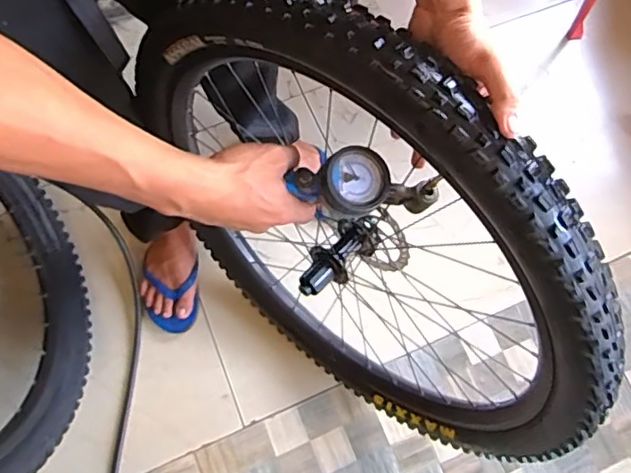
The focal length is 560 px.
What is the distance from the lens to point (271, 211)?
0.501 m

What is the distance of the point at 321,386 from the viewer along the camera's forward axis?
107.6 cm

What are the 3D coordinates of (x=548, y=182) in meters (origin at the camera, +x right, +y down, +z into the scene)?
(0.193, -0.045, 0.451)

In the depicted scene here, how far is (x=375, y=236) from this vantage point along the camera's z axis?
0.779 m

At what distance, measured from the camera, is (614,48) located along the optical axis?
1266 millimetres

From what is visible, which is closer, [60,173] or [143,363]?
[60,173]

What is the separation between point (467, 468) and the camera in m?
1.029

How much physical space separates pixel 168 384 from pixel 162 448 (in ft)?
0.361

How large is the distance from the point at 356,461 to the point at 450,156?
749mm

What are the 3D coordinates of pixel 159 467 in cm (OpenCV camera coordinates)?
(-27.3, 40.7, 105.5)

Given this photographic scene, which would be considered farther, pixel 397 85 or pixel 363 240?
pixel 363 240

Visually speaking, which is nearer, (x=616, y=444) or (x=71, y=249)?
(x=616, y=444)

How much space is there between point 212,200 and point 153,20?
356 mm

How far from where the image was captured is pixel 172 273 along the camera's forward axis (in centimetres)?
109.4

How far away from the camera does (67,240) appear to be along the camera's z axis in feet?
3.738

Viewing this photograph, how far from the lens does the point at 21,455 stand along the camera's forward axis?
848 mm

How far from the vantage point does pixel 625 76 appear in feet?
4.084

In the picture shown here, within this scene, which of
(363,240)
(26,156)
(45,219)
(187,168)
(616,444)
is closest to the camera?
(26,156)

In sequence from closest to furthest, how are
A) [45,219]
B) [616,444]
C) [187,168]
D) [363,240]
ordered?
[187,168]
[363,240]
[616,444]
[45,219]

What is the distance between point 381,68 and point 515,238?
0.183m

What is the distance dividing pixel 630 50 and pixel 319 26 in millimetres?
1105

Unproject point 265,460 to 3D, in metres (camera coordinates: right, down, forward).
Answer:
(-0.088, 0.401, 1.049)

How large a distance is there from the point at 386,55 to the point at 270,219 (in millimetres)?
176
